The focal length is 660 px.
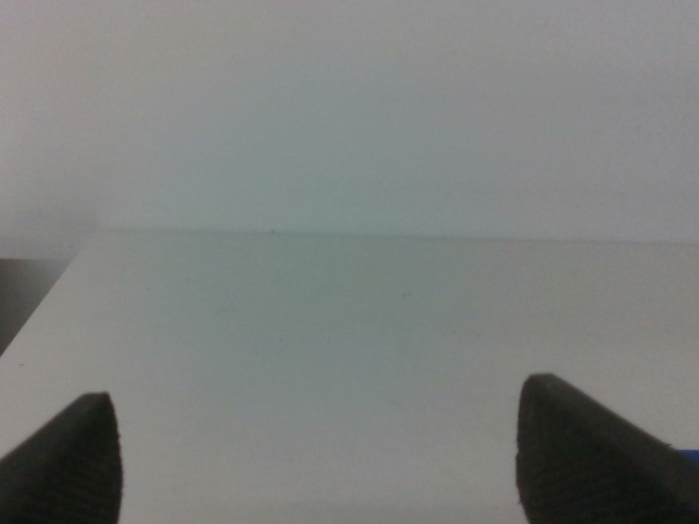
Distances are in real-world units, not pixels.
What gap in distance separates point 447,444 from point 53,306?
32.6 cm

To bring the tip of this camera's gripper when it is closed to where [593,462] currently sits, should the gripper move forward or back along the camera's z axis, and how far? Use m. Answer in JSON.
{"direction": "back", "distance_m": 0.023}

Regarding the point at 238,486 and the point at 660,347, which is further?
the point at 660,347

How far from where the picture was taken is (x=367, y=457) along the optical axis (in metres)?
0.372

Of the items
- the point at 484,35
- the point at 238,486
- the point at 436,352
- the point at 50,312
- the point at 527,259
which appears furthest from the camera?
the point at 527,259

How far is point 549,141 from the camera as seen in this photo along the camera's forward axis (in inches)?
24.38

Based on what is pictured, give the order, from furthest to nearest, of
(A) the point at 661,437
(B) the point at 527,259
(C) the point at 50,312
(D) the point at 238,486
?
(B) the point at 527,259 > (C) the point at 50,312 > (A) the point at 661,437 > (D) the point at 238,486

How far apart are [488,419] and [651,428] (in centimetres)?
9.5

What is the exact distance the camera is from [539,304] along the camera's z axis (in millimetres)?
544

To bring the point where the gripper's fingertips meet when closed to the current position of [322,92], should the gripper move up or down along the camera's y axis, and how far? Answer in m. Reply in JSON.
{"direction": "up", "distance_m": 0.182}

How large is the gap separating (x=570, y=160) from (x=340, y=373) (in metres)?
0.327

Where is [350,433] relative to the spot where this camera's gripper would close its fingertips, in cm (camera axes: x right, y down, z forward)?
(0.4, 7.2, 27.2)

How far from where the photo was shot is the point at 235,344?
473 millimetres

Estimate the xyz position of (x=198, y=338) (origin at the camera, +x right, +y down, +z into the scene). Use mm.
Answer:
(-110, 56, 477)

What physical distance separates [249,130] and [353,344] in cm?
24.3

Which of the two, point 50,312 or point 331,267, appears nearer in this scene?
point 50,312

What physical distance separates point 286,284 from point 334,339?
3.81 inches

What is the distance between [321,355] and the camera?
0.464 meters

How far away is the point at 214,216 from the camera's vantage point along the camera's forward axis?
64.4cm

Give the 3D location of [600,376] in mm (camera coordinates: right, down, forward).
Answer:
(168, 77, 455)

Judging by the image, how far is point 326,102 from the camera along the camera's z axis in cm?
59.9

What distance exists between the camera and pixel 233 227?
0.650 meters

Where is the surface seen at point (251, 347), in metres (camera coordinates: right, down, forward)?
(-0.071, 0.061, 0.470)

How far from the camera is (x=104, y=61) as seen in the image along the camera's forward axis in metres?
0.579

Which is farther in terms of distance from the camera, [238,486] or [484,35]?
[484,35]

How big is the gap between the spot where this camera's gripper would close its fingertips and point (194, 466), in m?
0.267

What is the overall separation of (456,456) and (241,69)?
38.4 cm
